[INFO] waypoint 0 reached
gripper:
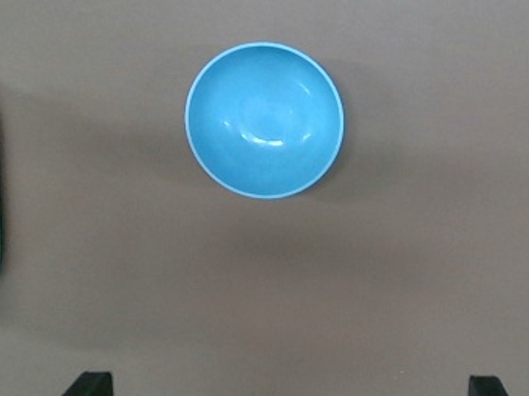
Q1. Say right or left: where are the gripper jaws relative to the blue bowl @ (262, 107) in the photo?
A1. Right

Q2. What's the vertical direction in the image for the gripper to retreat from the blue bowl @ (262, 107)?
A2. Down

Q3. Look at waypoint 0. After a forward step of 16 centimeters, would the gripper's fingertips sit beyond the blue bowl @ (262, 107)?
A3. No

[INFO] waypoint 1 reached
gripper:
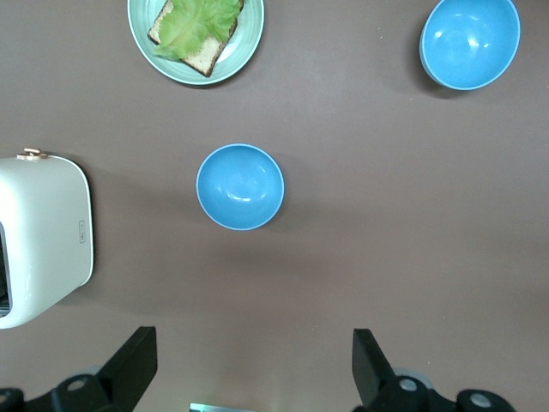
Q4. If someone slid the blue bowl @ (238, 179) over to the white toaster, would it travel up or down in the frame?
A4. Down

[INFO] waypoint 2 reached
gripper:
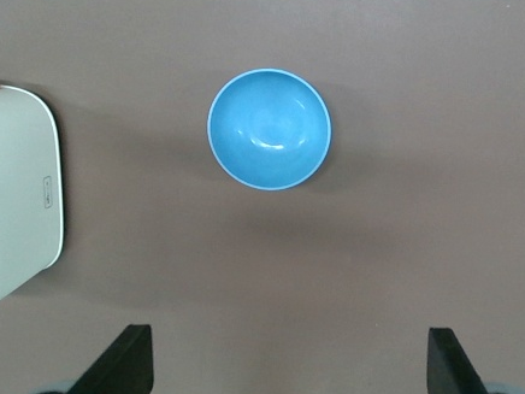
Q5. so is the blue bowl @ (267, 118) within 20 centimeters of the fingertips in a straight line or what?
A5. No

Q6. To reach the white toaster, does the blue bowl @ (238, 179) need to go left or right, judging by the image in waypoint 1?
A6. Left

